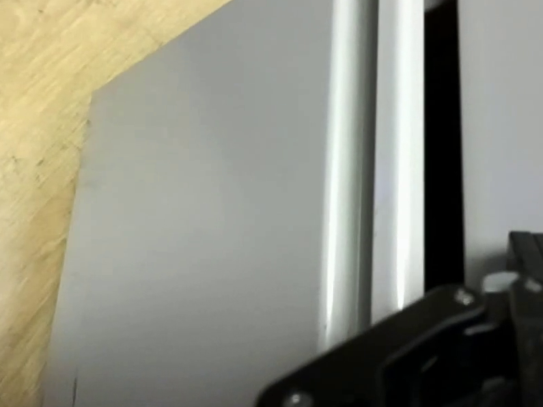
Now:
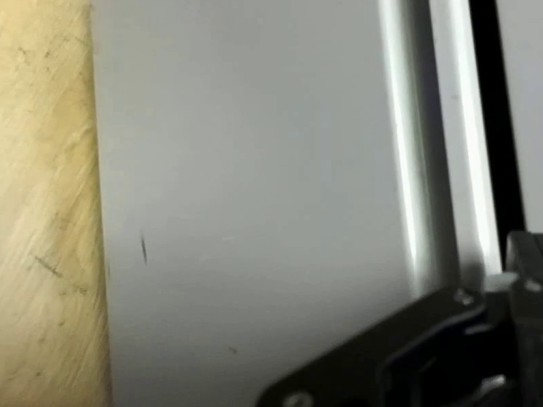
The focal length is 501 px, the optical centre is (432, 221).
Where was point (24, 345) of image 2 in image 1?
out of view
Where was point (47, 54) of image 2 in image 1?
[40, 162]
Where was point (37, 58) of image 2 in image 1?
[28, 166]
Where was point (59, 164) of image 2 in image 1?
[26, 275]
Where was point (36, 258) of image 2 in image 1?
out of view
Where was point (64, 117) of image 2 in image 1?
[43, 226]
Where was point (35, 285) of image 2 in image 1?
out of view
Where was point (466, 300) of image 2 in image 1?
on the gripper
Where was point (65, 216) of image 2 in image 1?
[19, 332]
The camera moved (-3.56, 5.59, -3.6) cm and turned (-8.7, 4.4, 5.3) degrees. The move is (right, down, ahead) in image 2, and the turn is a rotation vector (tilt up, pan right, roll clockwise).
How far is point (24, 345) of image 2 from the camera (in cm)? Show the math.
Match in image 1: out of view, so can't triangulate
Depth ≈ 34.0 cm
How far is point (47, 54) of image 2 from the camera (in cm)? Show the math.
Match in image 1: (40, 162)
Lens distortion: small
Without the rotation = (40, 162) rotated by (8.7, -4.4, -5.3) degrees = (-45, 119)
Disparity in x = -45 - 47 = -92 px
Pixels from centre = -45 - 432 = -477 px
Depth = (focal length * move right - pixels from centre * move ahead) / disparity = (501 * (-3.56) - (-477) * (-3.6)) / (-92) = (-1783.56 - 1717.2) / (-92) = -3500.76 / (-92) = 38.1 cm
